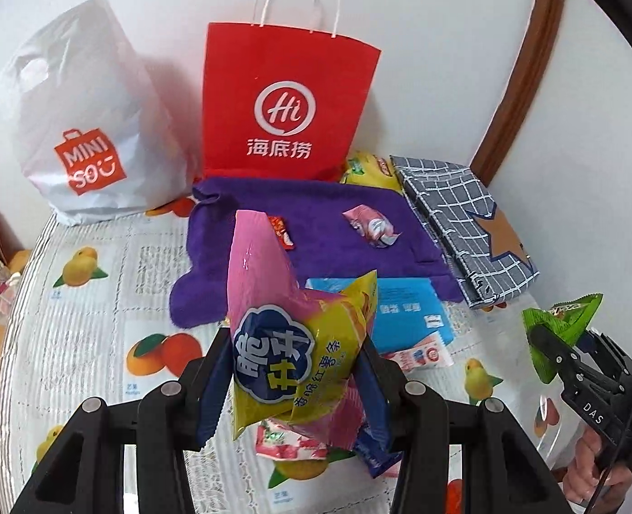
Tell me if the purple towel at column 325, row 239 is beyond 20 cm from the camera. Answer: Yes.
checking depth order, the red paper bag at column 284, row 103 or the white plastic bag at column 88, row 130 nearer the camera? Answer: The white plastic bag.
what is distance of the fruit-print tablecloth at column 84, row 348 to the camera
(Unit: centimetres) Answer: About 21.1 cm.
